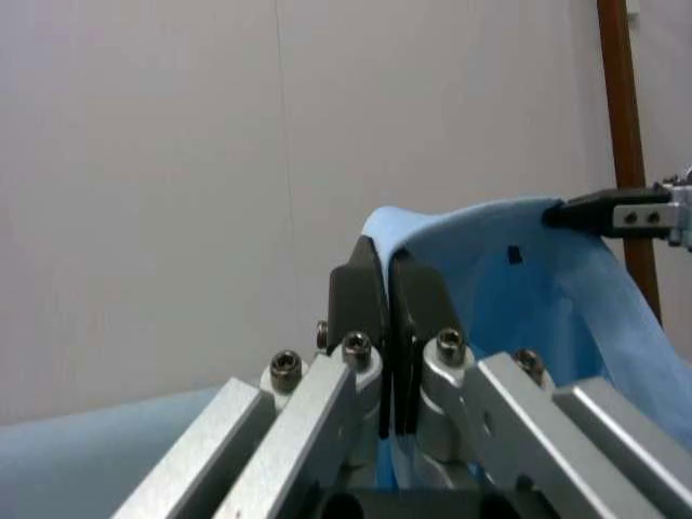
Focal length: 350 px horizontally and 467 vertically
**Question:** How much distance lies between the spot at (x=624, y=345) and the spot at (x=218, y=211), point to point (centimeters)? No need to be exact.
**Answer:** About 64 centimeters.

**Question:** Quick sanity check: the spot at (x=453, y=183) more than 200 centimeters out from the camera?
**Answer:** No.

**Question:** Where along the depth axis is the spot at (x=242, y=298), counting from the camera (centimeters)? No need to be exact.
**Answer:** The depth is 68 centimeters.

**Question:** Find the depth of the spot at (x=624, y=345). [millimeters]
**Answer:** Close to 214 millimeters.

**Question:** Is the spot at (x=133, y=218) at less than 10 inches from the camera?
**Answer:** No.

